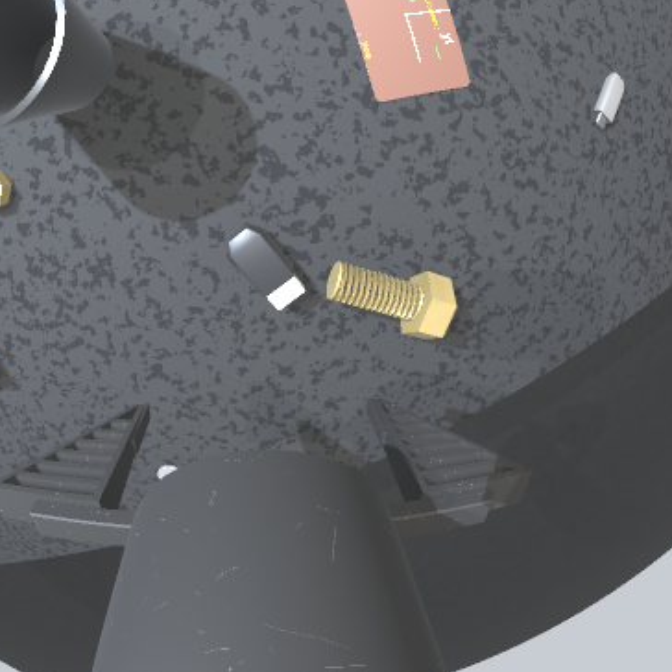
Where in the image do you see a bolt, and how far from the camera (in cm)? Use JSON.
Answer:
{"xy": [397, 298], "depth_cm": 20.2}

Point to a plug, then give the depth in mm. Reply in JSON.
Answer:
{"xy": [264, 264], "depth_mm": 191}

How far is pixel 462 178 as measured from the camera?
8.05 inches

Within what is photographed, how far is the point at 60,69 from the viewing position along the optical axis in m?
0.09

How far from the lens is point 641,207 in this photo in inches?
9.21

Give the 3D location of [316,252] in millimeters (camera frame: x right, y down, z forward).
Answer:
(-10, -43, 209)

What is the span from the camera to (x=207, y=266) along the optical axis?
0.663ft

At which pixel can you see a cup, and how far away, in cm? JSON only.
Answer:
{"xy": [10, 48], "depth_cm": 11.0}

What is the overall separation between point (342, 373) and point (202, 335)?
0.08 m

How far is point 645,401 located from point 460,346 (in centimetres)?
194.3

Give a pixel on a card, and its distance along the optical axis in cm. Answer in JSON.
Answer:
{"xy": [399, 17], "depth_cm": 16.0}

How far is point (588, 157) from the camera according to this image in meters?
0.21

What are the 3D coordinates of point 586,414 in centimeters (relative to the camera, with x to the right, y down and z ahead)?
(103.9, 33.4, 149.6)

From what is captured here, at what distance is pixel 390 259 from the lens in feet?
0.71

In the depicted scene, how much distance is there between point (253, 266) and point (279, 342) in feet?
0.17

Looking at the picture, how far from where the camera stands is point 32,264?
18.2 cm

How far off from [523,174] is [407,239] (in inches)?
3.18

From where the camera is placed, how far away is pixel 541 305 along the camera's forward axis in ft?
0.82
